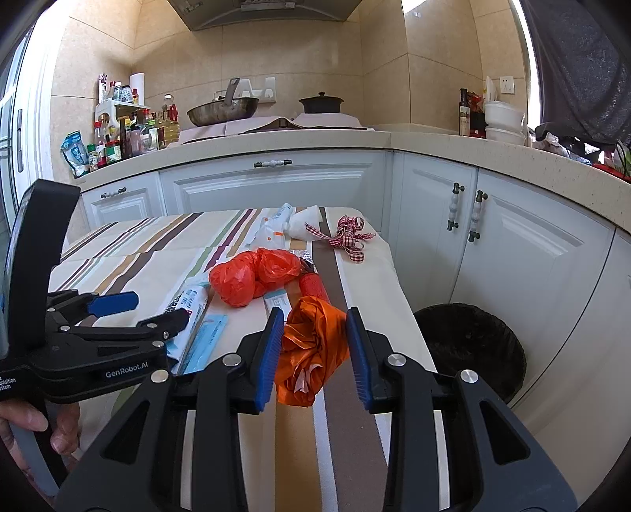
For this image, determine the depth of the spot at [401, 101].
a. 1646 mm b. 817 mm
Answer: b. 817 mm
How far back from the lens is the spot at [386, 238]?
a. 248 mm b. 483 mm c. 941 mm
Answer: c. 941 mm
Depth of the spot at [445, 265] from the viewer?
a. 606 mm b. 293 mm c. 1254 mm d. 141 mm
Answer: a. 606 mm
Estimate depth: the spot at [190, 72].
a. 2669 mm b. 1865 mm c. 1304 mm d. 911 mm
Answer: d. 911 mm
Work out how far the spot at [116, 210] is from the camera's viewpoint.
a. 2614 mm b. 657 mm c. 1310 mm d. 5215 mm
Answer: b. 657 mm
What's the z-distance of the spot at [465, 215] from the camera?
a. 228 mm b. 495 mm c. 1077 mm d. 2342 mm
Answer: b. 495 mm
